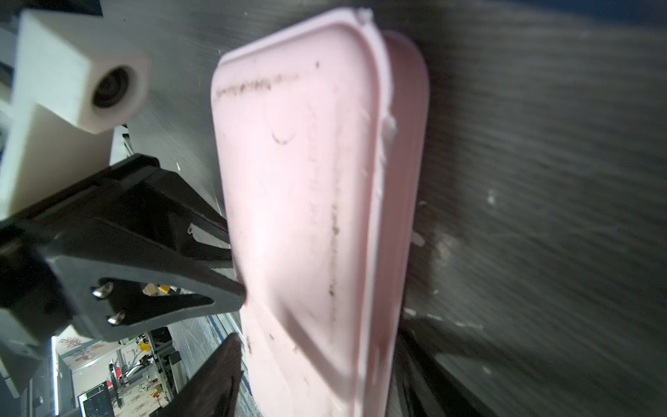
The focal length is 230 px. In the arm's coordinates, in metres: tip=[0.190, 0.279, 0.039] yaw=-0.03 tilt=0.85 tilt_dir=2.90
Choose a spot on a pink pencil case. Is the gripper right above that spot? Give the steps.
Pink pencil case: at (320, 93)
Spot straight below the gripper: (319, 343)
Offset right in the image ≈ 0.008 m
Offset up in the image ≈ 0.085 m
Image right, in the arm's axes = (cos(yaw), sin(yaw)) = (cos(-0.03), sin(-0.03)) = (1.000, -0.030)
Image up, in the arm's axes = (-sin(yaw), cos(yaw)) = (0.030, 1.000)
Move = offset right × image right + offset up × image up = 0.008 × (1.000, -0.030) + 0.085 × (0.030, 1.000) = (0.011, 0.085) m
New position = tip + move = (0.190, 0.279) + (0.011, 0.085) = (0.201, 0.364) m
Length of the move = √(0.011² + 0.085²) = 0.086 m
Lined up (within 0.02 m)? 0.086 ≥ 0.02, so no
